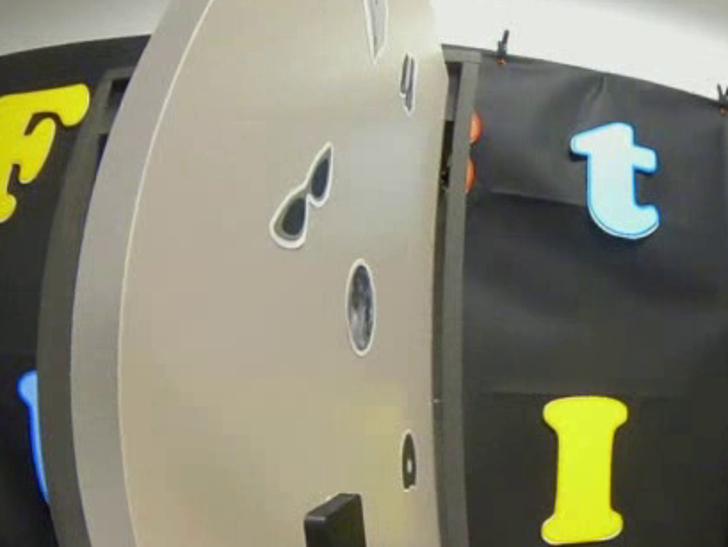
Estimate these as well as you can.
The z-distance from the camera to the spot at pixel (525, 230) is 96.4 cm.
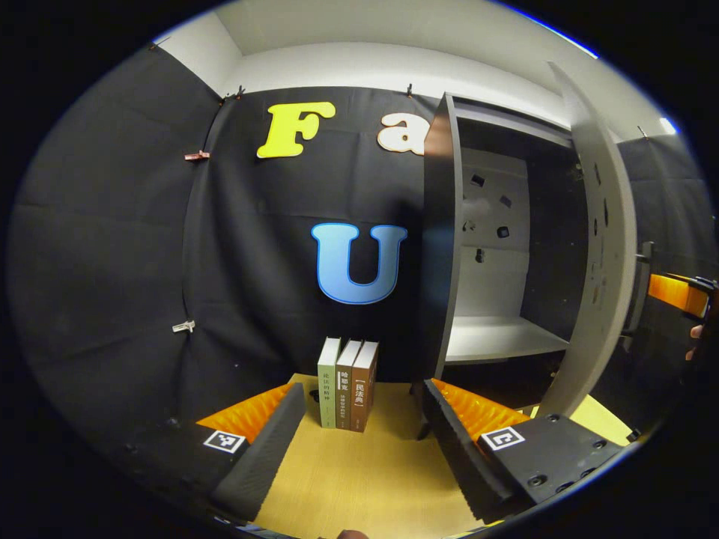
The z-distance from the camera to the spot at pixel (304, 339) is 84.8 cm.
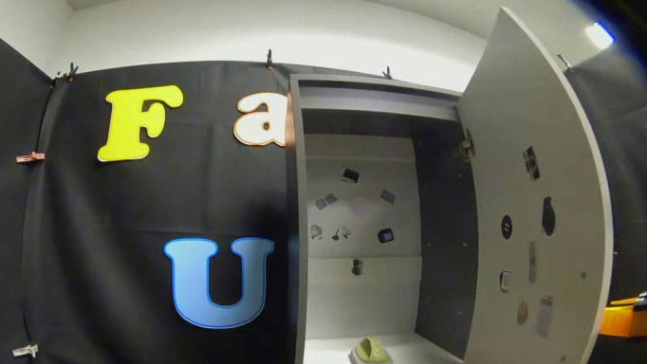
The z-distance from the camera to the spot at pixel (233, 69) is 107.0 cm.
